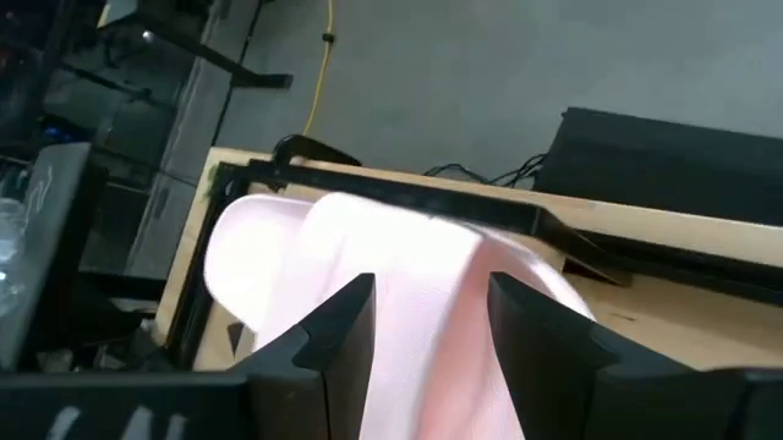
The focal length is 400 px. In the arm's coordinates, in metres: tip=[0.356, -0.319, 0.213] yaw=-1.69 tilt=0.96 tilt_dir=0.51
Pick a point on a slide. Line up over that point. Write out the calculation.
Slide: at (416, 281)
Spot straight below the gripper: (624, 337)
Error right in the picture ~ -0.023 m
Error up in the picture ~ 0.008 m
Picture right, in the arm's axes = (cos(yaw), sin(yaw)) = (cos(-1.69), sin(-1.69)) = (-0.119, -0.993)
Picture up, in the arm's axes = (-sin(yaw), cos(yaw)) = (0.993, -0.119)
Move = error right * picture right + error up * picture up = -0.023 * (-0.119, -0.993) + 0.008 * (0.993, -0.119) = (0.011, 0.022) m
Goal = tip + move = (0.356, -0.319) + (0.011, 0.022) = (0.367, -0.297) m
Length of the move = sqrt(0.011**2 + 0.022**2) = 0.025 m
Lined up before moving (within 0.02 m)? 0.025 >= 0.02, so no
